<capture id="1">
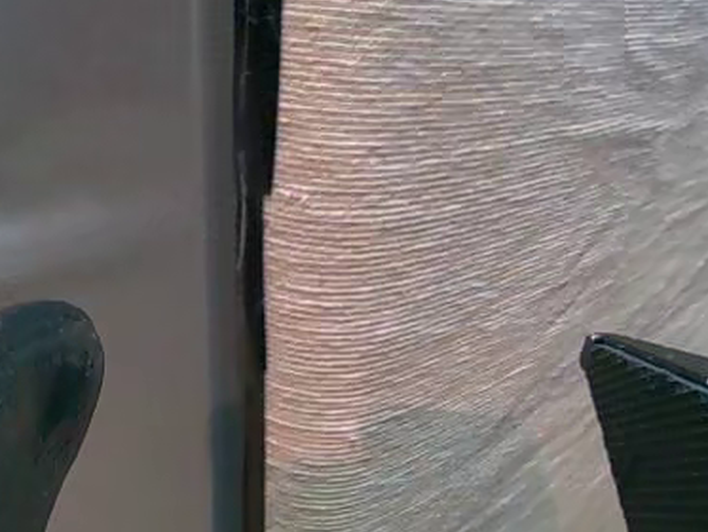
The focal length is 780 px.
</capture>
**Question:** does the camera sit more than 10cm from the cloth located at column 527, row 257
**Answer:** Yes

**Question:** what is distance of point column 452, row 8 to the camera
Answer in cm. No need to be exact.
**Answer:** Roughly 16cm

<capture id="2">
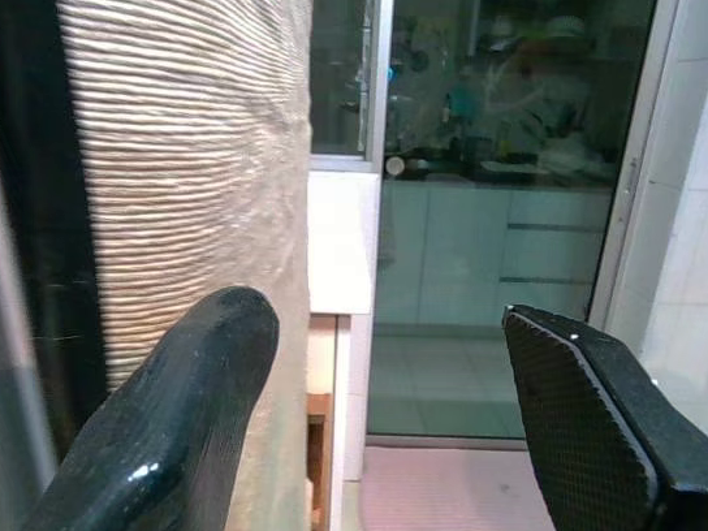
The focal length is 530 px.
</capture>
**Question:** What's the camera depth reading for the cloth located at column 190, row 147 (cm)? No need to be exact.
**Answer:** Roughly 10cm

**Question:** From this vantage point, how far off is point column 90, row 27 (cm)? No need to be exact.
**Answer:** Roughly 8cm

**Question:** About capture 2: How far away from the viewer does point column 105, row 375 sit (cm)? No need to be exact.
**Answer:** Roughly 10cm

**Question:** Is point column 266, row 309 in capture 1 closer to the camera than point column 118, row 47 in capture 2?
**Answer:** No

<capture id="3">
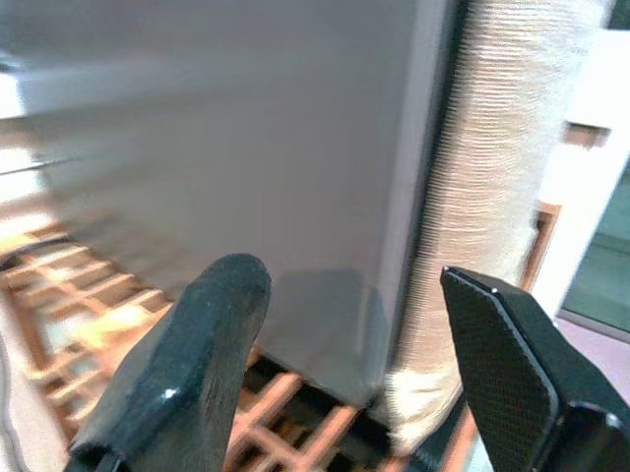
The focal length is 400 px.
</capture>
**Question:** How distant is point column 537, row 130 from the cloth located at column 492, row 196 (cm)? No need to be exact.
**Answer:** Roughly 4cm

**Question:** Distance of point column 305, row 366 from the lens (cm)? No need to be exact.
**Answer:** Roughly 29cm

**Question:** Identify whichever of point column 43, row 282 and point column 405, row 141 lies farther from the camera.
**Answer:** Point column 43, row 282

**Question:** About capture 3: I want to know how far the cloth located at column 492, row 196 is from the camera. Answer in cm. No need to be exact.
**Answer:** Roughly 18cm

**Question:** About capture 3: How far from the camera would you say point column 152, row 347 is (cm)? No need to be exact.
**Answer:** Roughly 6cm

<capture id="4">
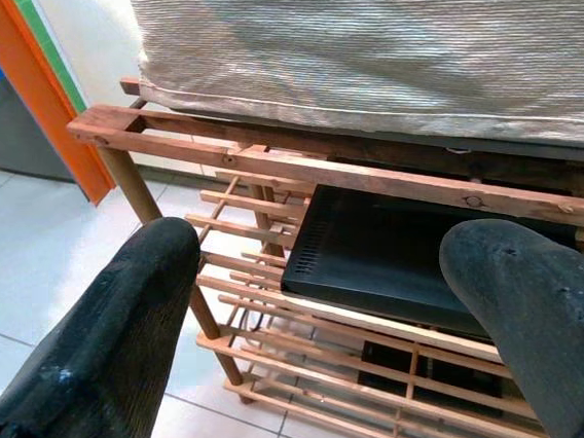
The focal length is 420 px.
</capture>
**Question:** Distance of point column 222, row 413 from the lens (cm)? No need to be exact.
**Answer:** Roughly 80cm

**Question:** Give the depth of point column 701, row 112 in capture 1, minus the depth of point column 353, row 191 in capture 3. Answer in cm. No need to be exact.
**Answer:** 9cm

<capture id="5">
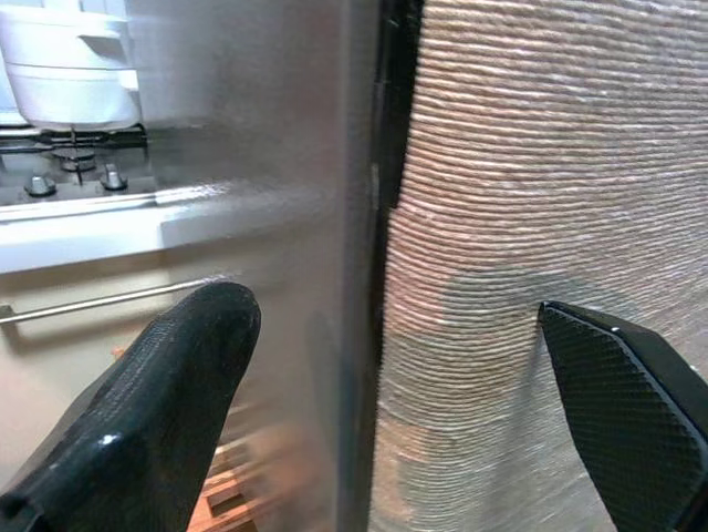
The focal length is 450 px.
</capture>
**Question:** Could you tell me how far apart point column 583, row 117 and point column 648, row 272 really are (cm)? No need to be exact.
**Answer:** Roughly 5cm

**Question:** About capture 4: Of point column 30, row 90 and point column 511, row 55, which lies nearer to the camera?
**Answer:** Point column 511, row 55

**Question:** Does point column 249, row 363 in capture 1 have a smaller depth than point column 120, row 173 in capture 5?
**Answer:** Yes

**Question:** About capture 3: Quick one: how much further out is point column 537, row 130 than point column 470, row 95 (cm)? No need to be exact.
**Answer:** Roughly 3cm

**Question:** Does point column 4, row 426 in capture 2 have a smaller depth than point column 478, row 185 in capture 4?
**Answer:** Yes

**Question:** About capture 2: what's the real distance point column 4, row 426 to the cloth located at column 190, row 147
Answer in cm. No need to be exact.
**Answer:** Roughly 7cm

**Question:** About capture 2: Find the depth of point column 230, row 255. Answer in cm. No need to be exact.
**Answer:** Roughly 11cm

